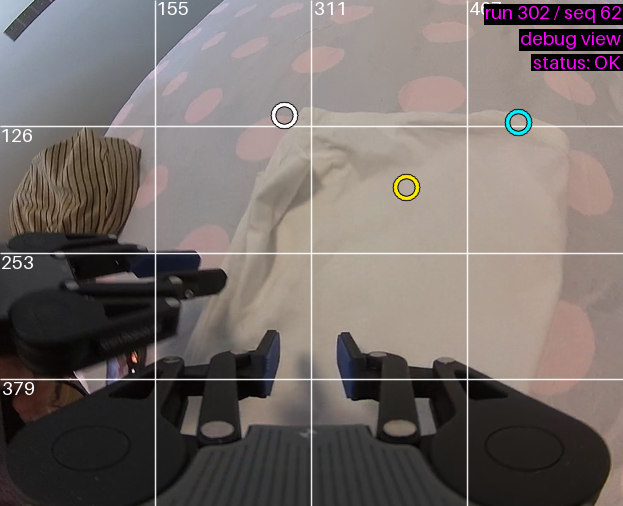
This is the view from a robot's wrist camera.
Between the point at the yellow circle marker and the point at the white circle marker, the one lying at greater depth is the point at the white circle marker.
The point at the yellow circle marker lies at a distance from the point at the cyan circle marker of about 0.128 m.
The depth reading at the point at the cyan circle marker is 0.213 m.
